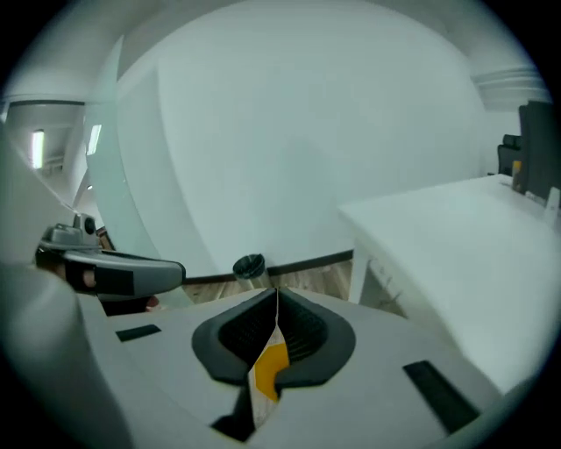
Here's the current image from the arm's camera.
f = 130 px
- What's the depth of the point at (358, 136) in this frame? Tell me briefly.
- 72.9 cm from the camera.
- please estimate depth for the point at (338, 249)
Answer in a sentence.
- It's roughly 106.1 cm from the lens.
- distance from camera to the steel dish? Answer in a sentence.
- No steel dish in view, so I can't say.
